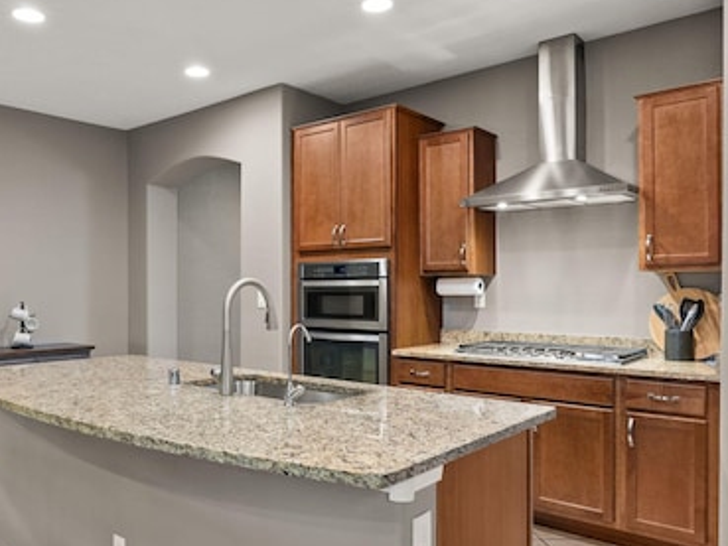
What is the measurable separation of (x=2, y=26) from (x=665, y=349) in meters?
4.03

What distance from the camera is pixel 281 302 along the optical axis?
4.65 metres

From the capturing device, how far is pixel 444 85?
4644mm

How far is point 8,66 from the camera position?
407cm

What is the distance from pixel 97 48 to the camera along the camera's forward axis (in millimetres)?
3845

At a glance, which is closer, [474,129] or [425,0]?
[425,0]

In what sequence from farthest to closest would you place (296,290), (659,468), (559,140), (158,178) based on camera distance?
(158,178)
(296,290)
(559,140)
(659,468)

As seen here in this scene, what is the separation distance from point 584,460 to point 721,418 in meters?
0.68

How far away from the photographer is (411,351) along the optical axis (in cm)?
399

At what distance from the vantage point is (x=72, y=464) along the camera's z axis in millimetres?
2318

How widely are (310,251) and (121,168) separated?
2.41 metres

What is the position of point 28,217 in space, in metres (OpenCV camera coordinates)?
(-2.79, -0.46, 5.08)

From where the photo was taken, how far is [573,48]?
3.89m

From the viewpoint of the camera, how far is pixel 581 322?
13.2 ft

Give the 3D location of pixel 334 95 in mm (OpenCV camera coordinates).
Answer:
(-241, -1348, 4945)

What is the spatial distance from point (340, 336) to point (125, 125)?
298cm

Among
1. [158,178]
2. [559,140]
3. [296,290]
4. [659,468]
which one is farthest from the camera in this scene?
[158,178]

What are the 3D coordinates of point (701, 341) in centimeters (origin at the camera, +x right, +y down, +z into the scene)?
(176, 37, 357)

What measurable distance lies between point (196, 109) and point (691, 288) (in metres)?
3.79

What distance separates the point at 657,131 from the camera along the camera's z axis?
3400 mm

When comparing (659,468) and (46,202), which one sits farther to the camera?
(46,202)

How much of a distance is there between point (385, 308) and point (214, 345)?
237cm

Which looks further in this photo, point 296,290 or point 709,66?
point 296,290
